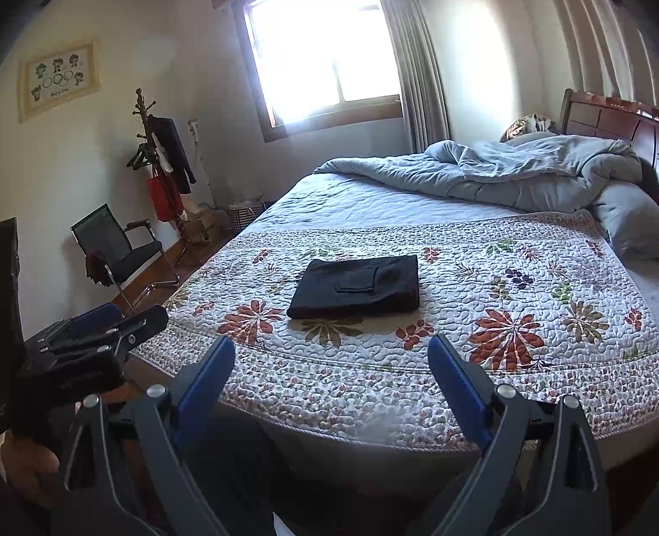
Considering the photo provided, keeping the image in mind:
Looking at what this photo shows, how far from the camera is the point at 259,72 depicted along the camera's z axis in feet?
6.352

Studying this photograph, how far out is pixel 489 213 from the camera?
2.879 ft

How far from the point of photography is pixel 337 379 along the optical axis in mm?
468

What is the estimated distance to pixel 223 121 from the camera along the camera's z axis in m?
2.290

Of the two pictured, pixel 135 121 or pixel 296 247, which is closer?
pixel 296 247

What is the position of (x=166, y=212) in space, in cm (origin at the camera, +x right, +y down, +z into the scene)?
(-151.7, -51.8, 205.0)

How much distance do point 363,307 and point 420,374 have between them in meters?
0.203

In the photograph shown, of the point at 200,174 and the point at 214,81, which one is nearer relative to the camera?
the point at 214,81

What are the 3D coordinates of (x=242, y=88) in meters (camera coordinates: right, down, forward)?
(-0.882, -1.795, 2.057)

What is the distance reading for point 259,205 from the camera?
2.550m

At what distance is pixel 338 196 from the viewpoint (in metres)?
1.430

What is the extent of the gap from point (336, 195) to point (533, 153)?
1066mm

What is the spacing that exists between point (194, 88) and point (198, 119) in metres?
0.387

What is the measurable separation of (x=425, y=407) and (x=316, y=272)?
46.2 centimetres

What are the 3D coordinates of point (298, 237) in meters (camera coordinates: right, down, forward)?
(-0.128, -0.125, 1.073)

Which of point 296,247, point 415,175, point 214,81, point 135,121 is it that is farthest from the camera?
point 214,81

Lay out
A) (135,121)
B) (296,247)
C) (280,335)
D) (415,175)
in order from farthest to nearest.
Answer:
1. (135,121)
2. (415,175)
3. (296,247)
4. (280,335)

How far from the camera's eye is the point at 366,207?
122.9 cm

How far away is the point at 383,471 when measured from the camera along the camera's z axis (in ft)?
1.137

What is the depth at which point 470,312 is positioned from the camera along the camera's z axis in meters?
0.512

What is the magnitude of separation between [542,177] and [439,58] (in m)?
1.501

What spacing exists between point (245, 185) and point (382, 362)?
269.7 centimetres

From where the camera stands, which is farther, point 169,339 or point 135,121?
point 135,121
